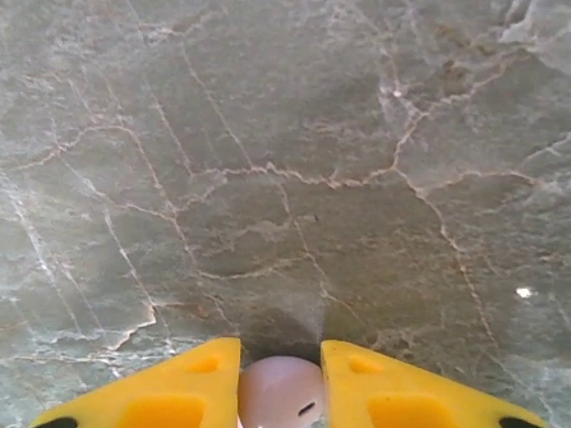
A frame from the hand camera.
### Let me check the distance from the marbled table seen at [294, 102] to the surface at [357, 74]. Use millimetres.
Roughly 10mm

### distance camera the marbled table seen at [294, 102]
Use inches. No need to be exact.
Roughly 3in

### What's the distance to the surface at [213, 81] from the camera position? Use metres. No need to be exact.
Roughly 0.08m

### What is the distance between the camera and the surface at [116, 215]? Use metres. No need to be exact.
Roughly 0.09m

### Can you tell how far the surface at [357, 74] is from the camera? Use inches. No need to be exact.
Roughly 3in

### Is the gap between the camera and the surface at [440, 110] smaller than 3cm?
No

